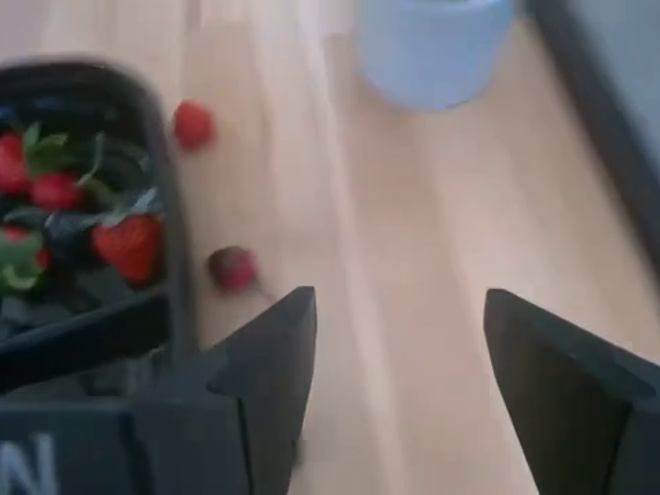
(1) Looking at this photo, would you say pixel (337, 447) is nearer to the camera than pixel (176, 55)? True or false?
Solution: true
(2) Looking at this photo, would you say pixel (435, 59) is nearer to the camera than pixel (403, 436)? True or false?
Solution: false
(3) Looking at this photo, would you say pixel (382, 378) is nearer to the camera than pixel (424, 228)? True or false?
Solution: true
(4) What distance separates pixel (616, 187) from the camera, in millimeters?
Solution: 247
